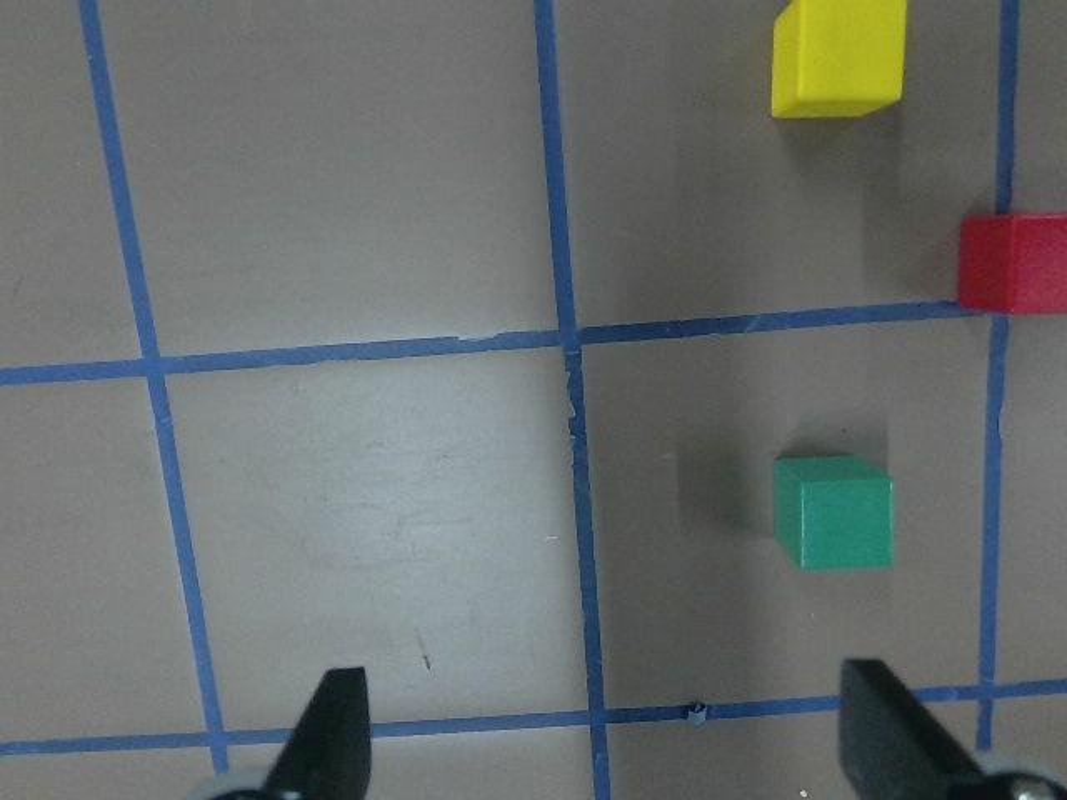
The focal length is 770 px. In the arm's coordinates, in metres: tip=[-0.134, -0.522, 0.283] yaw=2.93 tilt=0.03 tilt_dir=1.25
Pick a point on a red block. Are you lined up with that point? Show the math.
Red block: at (1012, 254)
Going straight down, the gripper lands at: (564, 430)
Gap right in the picture ≈ 0.221 m
Gap up in the picture ≈ 0.094 m
Picture right, in the arm's axes = (cos(yaw), sin(yaw)) = (cos(2.93), sin(2.93)) = (-0.978, 0.210)
Picture up, in the arm's axes = (-sin(yaw), cos(yaw)) = (-0.210, -0.978)
Move = gap right * picture right + gap up * picture up = 0.221 * (-0.978, 0.210) + 0.094 * (-0.210, -0.978) = (-0.236, -0.046) m
Goal = tip + move = (-0.134, -0.522) + (-0.236, -0.046) = (-0.370, -0.568) m
Length of the move = sqrt((-0.236)^2 + (-0.046)^2) = 0.240 m
Lined up (within 0.02 m)? 0.240 >= 0.02, so no
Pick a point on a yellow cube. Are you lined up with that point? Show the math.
Yellow cube: at (839, 49)
Going straight down, the gripper lands at: (564, 430)
Gap right in the picture ≈ 0.131 m
Gap up in the picture ≈ 0.190 m
Picture right, in the arm's axes = (cos(yaw), sin(yaw)) = (cos(2.93), sin(2.93)) = (-0.978, 0.210)
Picture up, in the arm's axes = (-sin(yaw), cos(yaw)) = (-0.210, -0.978)
Move = gap right * picture right + gap up * picture up = 0.131 * (-0.978, 0.210) + 0.190 * (-0.210, -0.978) = (-0.168, -0.158) m
Goal = tip + move = (-0.134, -0.522) + (-0.168, -0.158) = (-0.302, -0.680) m
Length of the move = sqrt((-0.168)^2 + (-0.158)^2) = 0.231 m
Lined up (within 0.02 m)? 0.231 >= 0.02, so no
